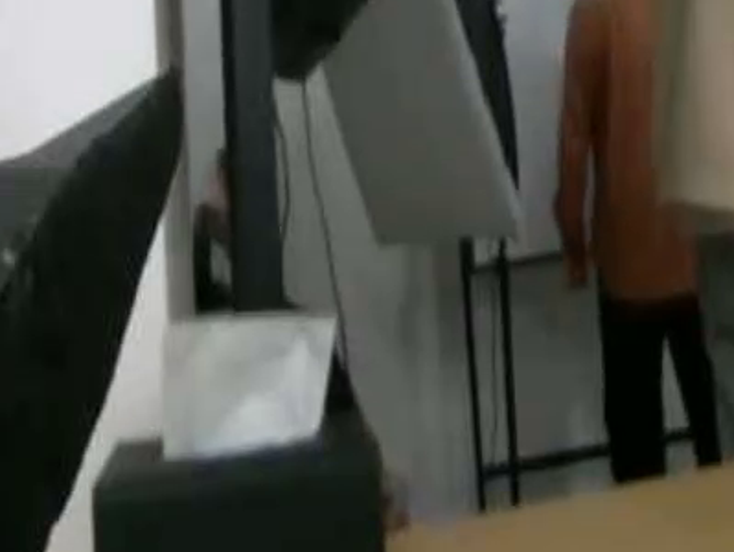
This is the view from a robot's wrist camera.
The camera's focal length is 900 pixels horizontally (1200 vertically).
Which is the more distant of pixel (539, 207) and pixel (727, 197)?
pixel (539, 207)
How far from the camera would you say pixel (722, 48) is?
roughly 1.25 metres
i need the depth for pixel (339, 278)
roughly 3.01 metres
Guess how far pixel (539, 164) is from the lens.
roughly 2.98 metres
Tell me the distance between the camera and pixel (425, 13).
roughly 1.81 metres
How far into the scene is pixel (407, 26), counting from the camera?
roughly 1.86 metres
